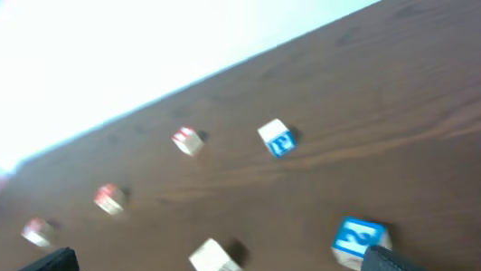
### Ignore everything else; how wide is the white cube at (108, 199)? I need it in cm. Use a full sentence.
From the image, the width of the white cube at (108, 199) is estimated at 5.2 centimetres.

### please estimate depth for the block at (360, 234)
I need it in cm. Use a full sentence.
Measured from the camera, the block at (360, 234) is 22.1 centimetres away.

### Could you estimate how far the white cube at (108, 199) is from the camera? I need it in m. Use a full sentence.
The estimated depth of the white cube at (108, 199) from the camera is 0.453 metres.

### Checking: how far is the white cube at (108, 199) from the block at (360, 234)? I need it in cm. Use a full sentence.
In the real scene, the white cube at (108, 199) and the block at (360, 234) are separated by 36.0 centimetres, point to point.

